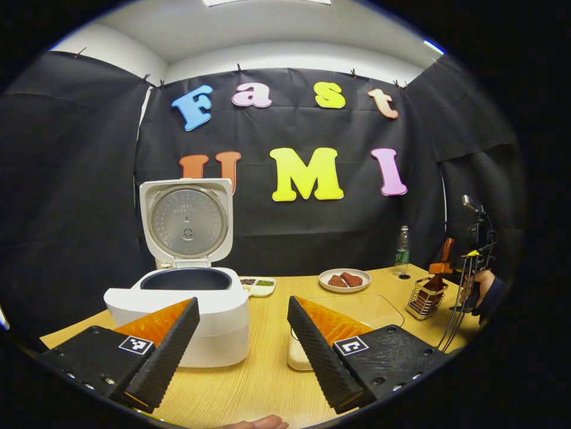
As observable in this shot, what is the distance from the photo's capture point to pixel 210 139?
0.804m

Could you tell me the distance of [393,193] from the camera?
0.815m

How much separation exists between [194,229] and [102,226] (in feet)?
1.843

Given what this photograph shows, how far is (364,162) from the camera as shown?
84.7 centimetres

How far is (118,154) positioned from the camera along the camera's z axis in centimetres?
59.5

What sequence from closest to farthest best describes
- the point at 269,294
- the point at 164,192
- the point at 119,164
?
the point at 164,192, the point at 269,294, the point at 119,164

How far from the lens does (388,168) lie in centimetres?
82.2

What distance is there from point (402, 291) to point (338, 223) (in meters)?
0.451

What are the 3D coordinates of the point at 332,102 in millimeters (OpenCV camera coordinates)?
(287, -676, 838)

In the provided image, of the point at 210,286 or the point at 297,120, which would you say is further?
the point at 297,120

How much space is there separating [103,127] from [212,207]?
0.805m

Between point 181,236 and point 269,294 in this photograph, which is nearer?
point 181,236

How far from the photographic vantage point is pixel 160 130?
29.92 inches

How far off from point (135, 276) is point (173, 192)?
664mm

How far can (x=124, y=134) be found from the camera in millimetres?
614

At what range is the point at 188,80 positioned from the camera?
767mm

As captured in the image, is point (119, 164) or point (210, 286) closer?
point (210, 286)

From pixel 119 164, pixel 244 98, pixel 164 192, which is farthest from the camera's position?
pixel 244 98

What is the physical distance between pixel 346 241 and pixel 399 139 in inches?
26.81

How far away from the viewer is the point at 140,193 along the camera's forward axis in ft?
1.095

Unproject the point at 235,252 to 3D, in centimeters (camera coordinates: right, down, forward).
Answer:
(-21.8, 19.2, 81.0)

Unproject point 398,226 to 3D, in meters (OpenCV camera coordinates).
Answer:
(0.563, 0.063, 0.820)

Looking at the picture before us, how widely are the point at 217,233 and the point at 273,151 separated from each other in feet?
1.855
